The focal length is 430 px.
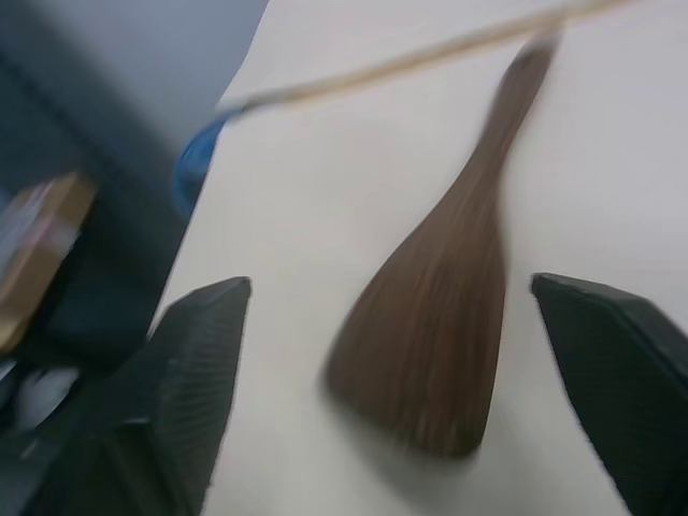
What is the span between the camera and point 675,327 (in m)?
0.068

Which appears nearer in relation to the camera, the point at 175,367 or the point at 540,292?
the point at 175,367

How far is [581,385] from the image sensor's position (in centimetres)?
8.3

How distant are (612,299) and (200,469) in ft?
0.250

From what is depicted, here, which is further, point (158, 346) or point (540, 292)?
point (540, 292)

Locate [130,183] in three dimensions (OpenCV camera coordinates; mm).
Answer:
(-438, -158, 863)

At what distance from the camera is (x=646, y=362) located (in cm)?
6.4

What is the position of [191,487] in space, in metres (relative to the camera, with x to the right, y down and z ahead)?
(-0.024, 0.035, 0.065)

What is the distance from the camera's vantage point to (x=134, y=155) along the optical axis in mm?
883

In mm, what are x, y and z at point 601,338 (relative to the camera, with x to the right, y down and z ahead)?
(46, 14, 76)

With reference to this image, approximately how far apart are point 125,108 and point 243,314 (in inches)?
37.76

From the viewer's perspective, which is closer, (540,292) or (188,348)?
(188,348)

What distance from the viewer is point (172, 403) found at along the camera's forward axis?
60mm

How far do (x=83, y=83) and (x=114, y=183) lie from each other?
0.213m

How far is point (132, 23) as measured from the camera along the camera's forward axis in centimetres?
83.1

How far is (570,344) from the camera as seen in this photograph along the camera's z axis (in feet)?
0.286

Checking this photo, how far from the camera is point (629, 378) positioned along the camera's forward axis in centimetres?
6.8

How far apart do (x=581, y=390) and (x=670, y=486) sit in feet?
0.071

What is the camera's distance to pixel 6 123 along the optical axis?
81.1cm

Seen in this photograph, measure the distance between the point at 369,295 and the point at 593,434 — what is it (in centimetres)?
10.8
